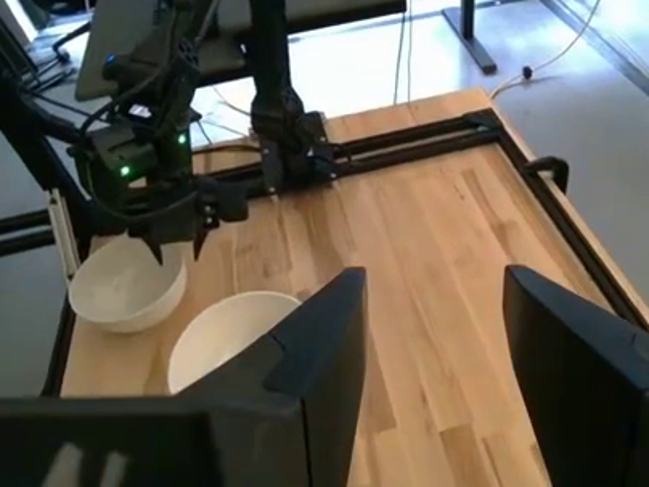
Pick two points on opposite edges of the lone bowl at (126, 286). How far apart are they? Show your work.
Actual span ≈ 15.2 cm
Opposite edges: (76, 274), (181, 297)
Span in pixels = √((181 − 76)² + (297 − 274)²) = 107 px
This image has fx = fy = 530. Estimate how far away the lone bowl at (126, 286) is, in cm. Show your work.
Depth = focal length × actual span / span in pixels = 530 × 15.2 / 107 = 75.3 cm
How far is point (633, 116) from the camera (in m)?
2.464
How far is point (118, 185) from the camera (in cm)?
57.9
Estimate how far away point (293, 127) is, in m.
0.831
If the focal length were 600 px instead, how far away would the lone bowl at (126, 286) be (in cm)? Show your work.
Depth = focal length × actual span / span in pixels = 600 × 15.2 / 107 = 85.2 cm
